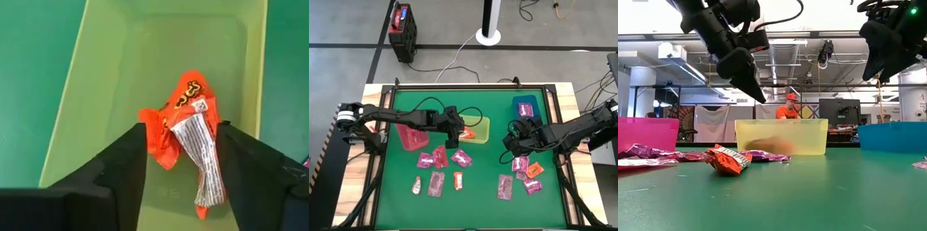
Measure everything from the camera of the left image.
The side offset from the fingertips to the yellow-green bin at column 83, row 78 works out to 65 millimeters to the left.
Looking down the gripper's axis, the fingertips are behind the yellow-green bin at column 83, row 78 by 85 millimeters.
